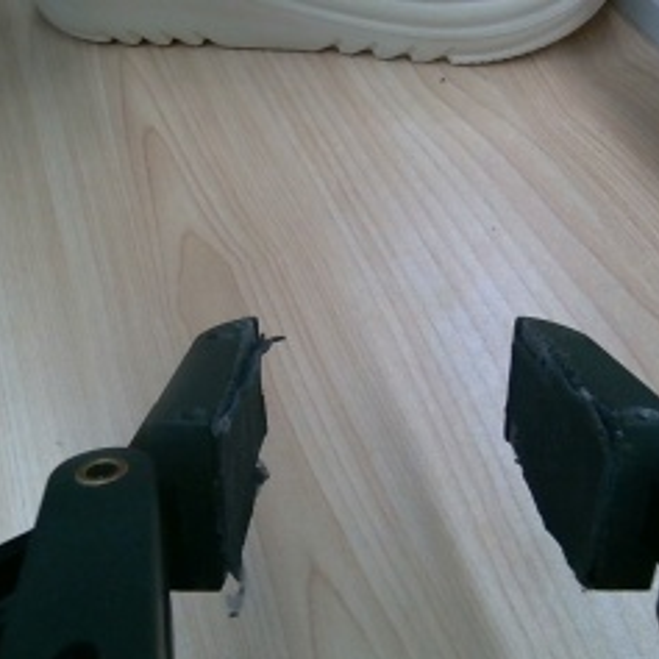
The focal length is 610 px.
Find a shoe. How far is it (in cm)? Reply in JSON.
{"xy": [462, 31], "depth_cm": 23.7}
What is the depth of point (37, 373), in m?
0.212
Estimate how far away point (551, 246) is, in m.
0.200
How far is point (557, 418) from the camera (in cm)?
8.5
